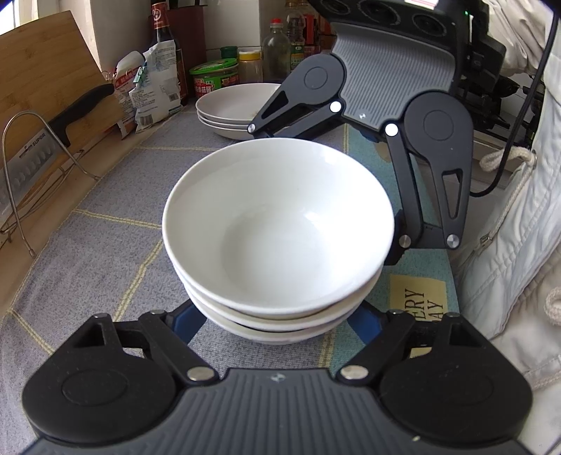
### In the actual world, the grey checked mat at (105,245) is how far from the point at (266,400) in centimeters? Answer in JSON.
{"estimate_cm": 23.4}

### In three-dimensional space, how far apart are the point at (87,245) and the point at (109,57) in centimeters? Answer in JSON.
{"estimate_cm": 39.9}

